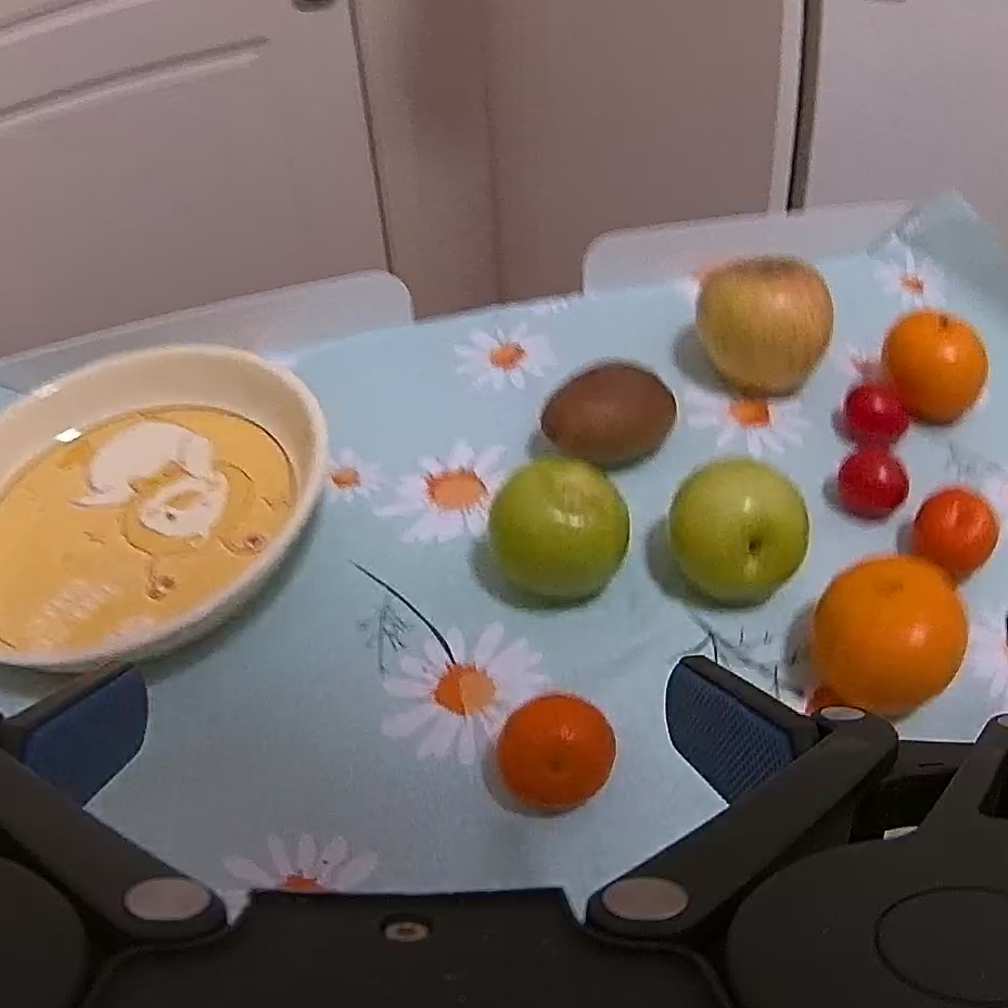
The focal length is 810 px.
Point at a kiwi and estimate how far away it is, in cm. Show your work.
Location: (609, 412)
Endpoints: (571, 377), (649, 456)
Span in pixels = √((649 − 571)² + (456 − 377)²) = 111 px
Real span ≈ 4.8 cm
Distance = focal length × real span ÷ span in pixels = 810 × 4.8 ÷ 111 = 35.0 cm
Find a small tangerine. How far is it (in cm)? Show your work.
Location: (554, 754)
Endpoints: (511, 796), (599, 709)
Span in pixels = √((599 − 511)² + (796 − 709)²) = 124 px
Real span ≈ 3.7 cm
Distance = focal length × real span ÷ span in pixels = 810 × 3.7 ÷ 124 = 24.2 cm
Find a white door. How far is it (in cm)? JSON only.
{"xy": [111, 5], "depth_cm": 97.5}
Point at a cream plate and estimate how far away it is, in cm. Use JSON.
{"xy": [306, 407], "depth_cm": 35.0}
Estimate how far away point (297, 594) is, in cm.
31.9
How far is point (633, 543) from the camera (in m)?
0.318
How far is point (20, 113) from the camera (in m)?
1.046
